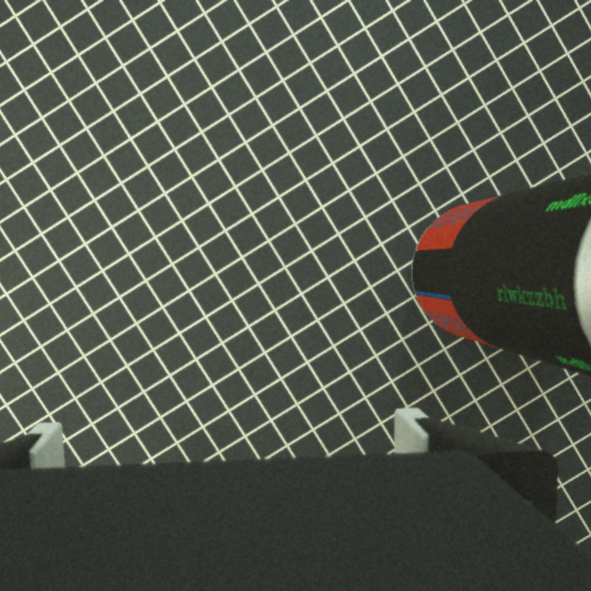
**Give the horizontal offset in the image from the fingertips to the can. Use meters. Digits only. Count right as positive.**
0.089

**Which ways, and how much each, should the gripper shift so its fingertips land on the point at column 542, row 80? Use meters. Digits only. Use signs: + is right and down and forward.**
(0.152, -0.139, 0.100)

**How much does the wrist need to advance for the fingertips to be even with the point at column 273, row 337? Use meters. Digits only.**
0.095

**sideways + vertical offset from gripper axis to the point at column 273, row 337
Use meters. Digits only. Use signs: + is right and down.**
(0.023, -0.014)

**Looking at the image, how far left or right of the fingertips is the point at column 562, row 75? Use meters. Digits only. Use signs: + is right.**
0.162

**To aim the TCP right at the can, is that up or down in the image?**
up

